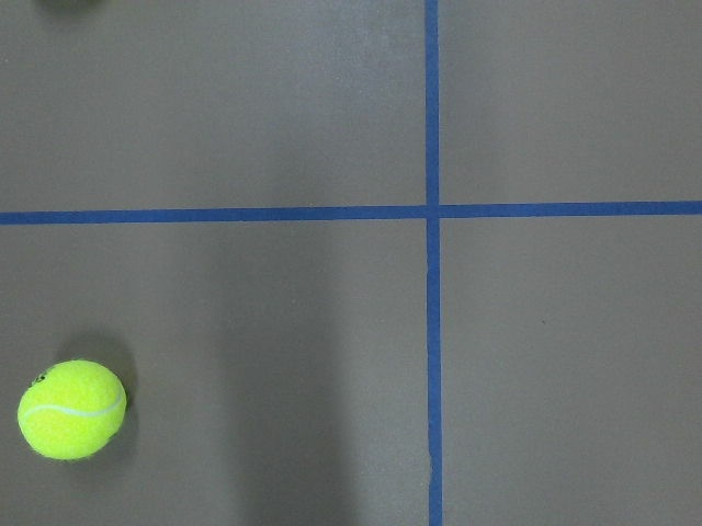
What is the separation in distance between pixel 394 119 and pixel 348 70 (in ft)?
0.17

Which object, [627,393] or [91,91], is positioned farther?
[91,91]

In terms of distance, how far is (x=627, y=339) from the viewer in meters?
0.38

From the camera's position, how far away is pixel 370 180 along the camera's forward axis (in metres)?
0.39

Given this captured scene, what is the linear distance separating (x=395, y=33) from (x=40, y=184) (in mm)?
307

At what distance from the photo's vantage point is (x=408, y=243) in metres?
0.39

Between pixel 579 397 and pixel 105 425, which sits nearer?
pixel 105 425

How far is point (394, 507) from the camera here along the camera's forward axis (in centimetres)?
38.6

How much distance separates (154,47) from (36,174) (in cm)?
13.9

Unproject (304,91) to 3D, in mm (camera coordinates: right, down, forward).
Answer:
(-37, -133, 396)

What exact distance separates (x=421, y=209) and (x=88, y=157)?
26.9 cm

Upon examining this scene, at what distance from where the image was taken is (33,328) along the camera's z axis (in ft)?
1.32

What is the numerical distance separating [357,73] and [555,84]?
152 mm

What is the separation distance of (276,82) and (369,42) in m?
0.08

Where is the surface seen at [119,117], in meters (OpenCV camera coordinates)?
(-0.185, -0.115, 0.404)

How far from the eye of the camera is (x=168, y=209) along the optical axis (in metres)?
0.40

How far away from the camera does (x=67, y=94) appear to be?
1.334 feet

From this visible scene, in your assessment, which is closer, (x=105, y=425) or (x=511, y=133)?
(x=105, y=425)

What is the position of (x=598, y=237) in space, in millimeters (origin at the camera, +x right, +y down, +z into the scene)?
(186, -18, 380)

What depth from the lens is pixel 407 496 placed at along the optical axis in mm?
385

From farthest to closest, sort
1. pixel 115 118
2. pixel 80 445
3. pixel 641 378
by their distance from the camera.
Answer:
pixel 115 118 > pixel 641 378 > pixel 80 445

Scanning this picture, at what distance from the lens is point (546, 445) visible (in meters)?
0.38

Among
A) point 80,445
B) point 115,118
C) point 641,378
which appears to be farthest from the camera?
point 115,118
